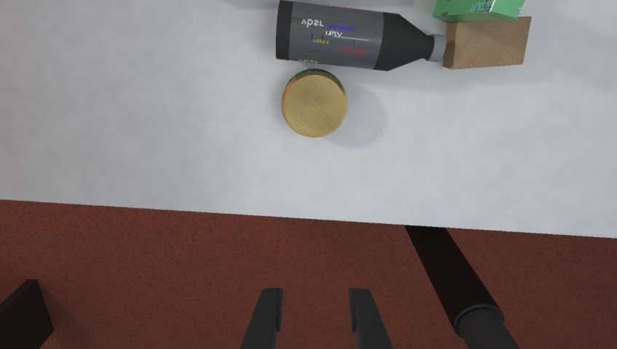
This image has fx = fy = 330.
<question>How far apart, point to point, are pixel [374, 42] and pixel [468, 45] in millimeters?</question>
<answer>around 120mm</answer>
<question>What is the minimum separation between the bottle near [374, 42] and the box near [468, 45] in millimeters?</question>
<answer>around 14mm</answer>
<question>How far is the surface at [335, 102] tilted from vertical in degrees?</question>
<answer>around 90 deg</answer>
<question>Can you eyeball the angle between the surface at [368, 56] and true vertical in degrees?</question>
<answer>around 60 deg</answer>
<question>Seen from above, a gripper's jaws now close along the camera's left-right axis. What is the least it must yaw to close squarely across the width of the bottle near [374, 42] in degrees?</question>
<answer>around 84 deg</answer>
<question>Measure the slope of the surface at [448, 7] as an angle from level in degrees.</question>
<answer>around 90 deg</answer>
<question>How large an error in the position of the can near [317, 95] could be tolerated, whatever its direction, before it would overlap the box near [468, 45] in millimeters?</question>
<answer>around 130mm</answer>
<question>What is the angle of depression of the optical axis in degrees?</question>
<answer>around 66 deg</answer>
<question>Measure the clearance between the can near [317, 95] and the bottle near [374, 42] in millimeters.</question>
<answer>around 9mm</answer>
